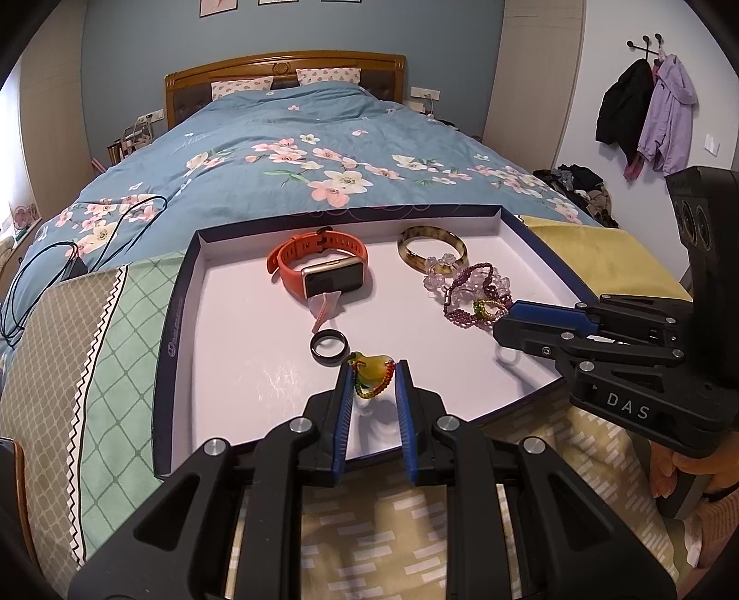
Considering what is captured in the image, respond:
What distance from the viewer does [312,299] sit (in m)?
0.181

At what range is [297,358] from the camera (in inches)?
6.24

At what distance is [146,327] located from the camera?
0.159 metres

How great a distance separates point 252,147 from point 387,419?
0.689 metres

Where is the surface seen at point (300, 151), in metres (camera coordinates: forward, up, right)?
(0.625, 0.362, -0.178)

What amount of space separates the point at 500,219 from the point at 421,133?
38.13 inches

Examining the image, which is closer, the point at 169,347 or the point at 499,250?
the point at 169,347

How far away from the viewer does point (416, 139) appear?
3.119ft

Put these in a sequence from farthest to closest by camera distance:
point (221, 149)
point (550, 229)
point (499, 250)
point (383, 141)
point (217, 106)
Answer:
point (217, 106) → point (383, 141) → point (221, 149) → point (550, 229) → point (499, 250)

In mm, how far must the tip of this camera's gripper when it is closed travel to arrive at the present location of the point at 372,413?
27

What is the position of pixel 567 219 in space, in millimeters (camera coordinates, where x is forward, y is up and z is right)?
(576, 196, 491)

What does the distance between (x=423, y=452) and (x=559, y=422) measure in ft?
0.414

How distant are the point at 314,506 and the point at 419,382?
0.291ft

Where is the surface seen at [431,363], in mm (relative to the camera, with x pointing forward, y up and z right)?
(165, -39, 35)

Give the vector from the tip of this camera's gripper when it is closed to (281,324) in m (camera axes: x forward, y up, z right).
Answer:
(0.045, 0.018, -0.058)

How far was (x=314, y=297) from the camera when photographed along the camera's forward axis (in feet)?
0.593

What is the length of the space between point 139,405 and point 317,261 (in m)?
0.169

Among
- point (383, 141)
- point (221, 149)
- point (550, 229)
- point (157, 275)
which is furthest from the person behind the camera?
point (383, 141)

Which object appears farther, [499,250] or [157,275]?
[499,250]

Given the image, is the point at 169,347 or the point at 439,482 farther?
the point at 169,347

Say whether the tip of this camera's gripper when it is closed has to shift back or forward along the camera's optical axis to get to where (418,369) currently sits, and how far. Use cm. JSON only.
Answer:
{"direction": "forward", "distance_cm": 3.0}

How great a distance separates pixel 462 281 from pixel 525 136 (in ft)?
7.432

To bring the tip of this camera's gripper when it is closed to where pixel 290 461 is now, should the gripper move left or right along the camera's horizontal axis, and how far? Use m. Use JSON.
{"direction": "left", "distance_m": 0.021}

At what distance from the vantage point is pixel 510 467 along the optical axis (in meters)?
0.062

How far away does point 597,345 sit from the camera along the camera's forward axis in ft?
0.321

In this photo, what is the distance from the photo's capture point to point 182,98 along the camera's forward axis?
51.64 inches

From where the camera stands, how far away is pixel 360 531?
0.095 metres
